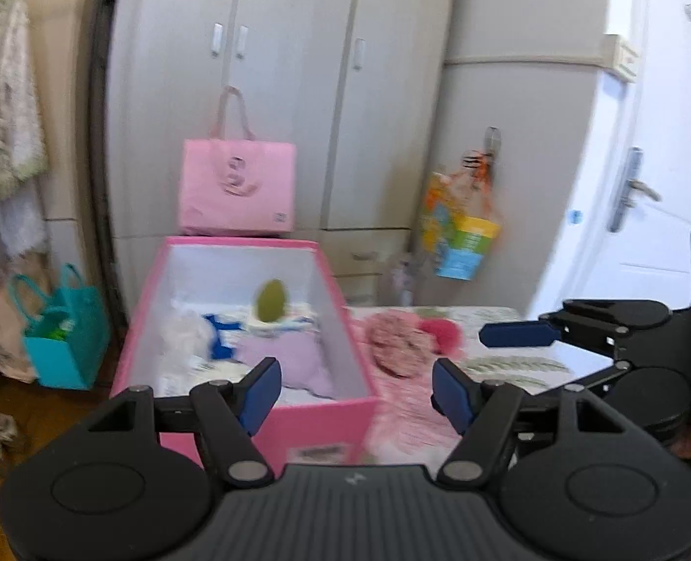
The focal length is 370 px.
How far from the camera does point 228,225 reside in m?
0.940

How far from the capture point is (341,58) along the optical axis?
37.56 inches

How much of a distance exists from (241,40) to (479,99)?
0.715m

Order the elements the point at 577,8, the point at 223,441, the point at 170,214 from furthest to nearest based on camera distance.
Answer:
1. the point at 170,214
2. the point at 577,8
3. the point at 223,441

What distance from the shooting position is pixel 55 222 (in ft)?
3.130

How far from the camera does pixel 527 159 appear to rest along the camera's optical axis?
0.789m

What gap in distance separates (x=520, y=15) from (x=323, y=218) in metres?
0.898

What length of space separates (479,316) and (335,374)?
13.13 inches

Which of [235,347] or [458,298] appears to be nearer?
[235,347]

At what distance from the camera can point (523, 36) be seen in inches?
28.56

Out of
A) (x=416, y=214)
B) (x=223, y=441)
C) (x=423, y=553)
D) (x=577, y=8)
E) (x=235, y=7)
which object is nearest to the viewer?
(x=423, y=553)

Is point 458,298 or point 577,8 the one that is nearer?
point 577,8

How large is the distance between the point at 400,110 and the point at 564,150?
59.6 cm

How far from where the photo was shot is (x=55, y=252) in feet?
3.282

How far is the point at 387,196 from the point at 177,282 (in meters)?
0.921

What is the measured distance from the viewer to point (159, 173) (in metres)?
0.939

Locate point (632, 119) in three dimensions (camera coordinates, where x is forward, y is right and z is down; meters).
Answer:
(0.579, 0.650, -0.367)

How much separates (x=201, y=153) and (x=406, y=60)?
2.305 feet

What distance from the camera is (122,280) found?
105.2cm

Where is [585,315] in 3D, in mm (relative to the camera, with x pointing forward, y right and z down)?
(205, 159, 23)

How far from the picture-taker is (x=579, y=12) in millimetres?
527

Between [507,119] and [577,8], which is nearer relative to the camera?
[577,8]

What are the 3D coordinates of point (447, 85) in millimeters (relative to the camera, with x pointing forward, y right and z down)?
(1108, 351, -677)
